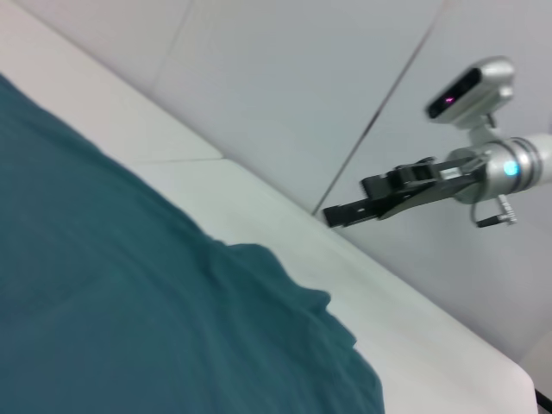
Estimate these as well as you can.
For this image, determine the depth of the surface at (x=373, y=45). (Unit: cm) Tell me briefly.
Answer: 80.4 cm, roughly.
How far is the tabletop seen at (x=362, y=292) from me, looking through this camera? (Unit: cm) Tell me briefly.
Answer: 70.2 cm from the camera.
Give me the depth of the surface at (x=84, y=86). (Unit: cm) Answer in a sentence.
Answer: Its depth is about 82.5 cm.
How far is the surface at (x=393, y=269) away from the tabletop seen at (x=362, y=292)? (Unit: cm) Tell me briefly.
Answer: Just about 16.4 cm.
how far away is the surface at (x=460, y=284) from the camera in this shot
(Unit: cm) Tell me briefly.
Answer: Approximately 81.3 cm.
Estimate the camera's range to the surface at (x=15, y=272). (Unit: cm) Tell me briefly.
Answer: Roughly 38.1 cm.
